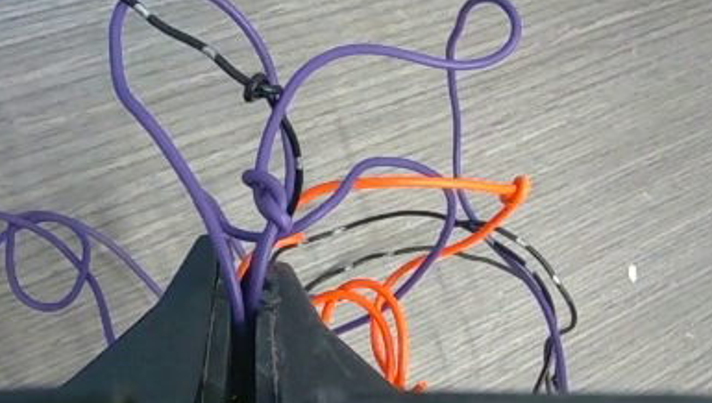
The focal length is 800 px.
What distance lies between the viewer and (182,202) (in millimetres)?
225

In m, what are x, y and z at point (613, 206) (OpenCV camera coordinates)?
(0.093, 0.001, 0.306)

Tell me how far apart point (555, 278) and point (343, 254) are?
0.278 ft

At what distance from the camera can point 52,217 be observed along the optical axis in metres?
0.207

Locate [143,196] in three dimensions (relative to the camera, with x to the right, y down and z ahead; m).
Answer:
(-0.060, -0.001, 0.220)

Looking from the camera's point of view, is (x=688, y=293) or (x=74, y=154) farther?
(x=688, y=293)

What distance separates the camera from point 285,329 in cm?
10.2

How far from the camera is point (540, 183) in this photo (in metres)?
0.290

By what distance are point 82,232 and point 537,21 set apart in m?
0.176

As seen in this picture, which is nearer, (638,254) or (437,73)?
(437,73)

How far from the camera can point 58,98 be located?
0.209m

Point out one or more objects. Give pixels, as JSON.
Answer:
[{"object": "cables", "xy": [265, 200]}]

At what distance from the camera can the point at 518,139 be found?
11.24 inches

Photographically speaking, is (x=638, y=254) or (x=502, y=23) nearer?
(x=502, y=23)

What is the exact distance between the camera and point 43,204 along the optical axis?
206 mm

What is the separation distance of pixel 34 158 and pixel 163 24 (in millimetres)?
50

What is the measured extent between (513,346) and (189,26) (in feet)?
0.499

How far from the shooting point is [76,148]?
8.31 inches
